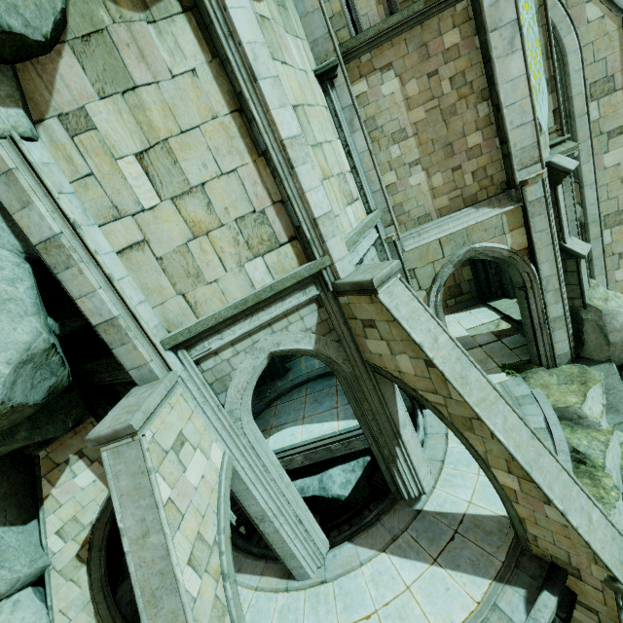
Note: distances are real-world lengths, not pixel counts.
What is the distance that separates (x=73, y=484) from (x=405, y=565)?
8.17 m

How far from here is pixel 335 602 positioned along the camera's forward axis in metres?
7.21

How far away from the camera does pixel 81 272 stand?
15.8 feet

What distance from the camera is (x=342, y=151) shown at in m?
8.32

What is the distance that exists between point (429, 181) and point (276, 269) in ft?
19.7

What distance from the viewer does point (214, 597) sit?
15.6 ft

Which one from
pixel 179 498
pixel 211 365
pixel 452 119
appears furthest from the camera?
pixel 452 119

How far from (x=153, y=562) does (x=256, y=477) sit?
2686 mm

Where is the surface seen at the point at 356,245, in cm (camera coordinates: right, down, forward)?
(110, -160, 760)

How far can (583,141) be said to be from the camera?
12.7 meters

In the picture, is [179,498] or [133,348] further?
[133,348]

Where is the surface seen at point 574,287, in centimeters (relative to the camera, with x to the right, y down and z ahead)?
(843, -76, 997)

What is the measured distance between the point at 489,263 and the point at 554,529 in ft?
39.0

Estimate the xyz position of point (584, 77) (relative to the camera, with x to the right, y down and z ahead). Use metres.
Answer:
(10.48, -8.99, 11.96)

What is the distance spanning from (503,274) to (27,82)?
55.3 ft

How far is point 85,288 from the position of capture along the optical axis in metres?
4.92

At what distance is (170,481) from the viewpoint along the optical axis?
4766mm

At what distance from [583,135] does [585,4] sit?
14.3ft

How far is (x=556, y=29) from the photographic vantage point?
1149 centimetres

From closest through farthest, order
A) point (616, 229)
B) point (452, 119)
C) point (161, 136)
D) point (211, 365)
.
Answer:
point (161, 136)
point (211, 365)
point (452, 119)
point (616, 229)

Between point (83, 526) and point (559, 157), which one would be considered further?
point (559, 157)

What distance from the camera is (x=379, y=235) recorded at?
30.2 feet

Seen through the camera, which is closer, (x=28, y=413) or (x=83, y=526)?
(x=28, y=413)
